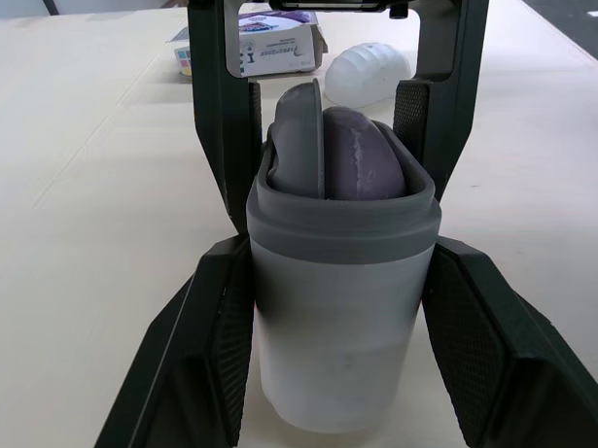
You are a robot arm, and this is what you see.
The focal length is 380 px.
(1) How far from the camera would you say the surface at (403,245) is?
Solution: 0.073m.
(2) farther from camera: the surface at (279,406) than the surface at (470,413)?
Solution: Yes.
(3) What's the z-distance of the soap case at (336,313) from the camera?
Solution: 0.080m.
(4) How far into the scene is the surface at (282,227), counting from the camera?
Solution: 0.075m.
(5) Find the distance between the surface at (327,184) and the camera.
Solution: 0.081m.
(6) Tell me the distance from the camera to the surface at (290,376).
Solution: 0.095m.
(7) Find the depth of the surface at (279,383).
Solution: 0.100m.
(8) Calculate the distance from the soap case at (336,313) to the surface at (470,413).
Solution: 0.030m.
